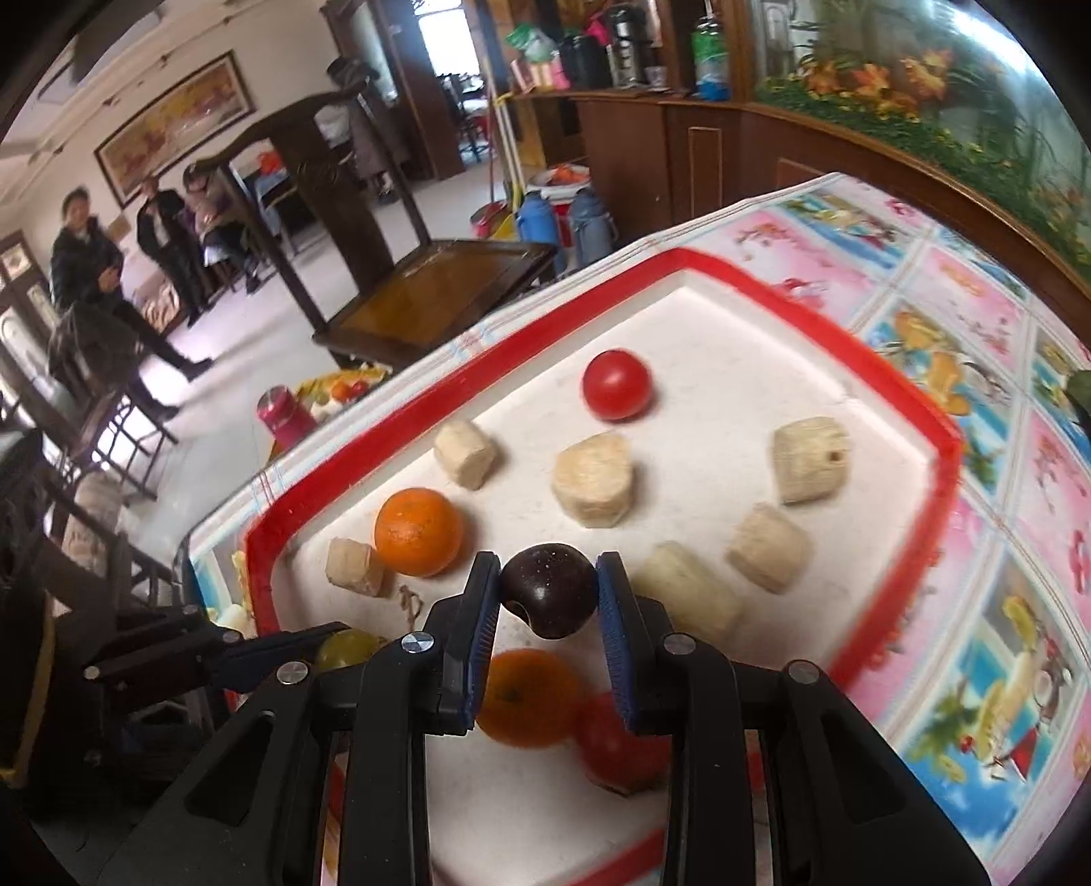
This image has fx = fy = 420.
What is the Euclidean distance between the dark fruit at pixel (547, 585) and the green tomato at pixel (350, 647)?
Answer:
about 7.0 cm
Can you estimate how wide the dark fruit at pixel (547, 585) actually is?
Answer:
about 2.7 cm
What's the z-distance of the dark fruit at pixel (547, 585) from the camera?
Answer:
about 10.5 cm
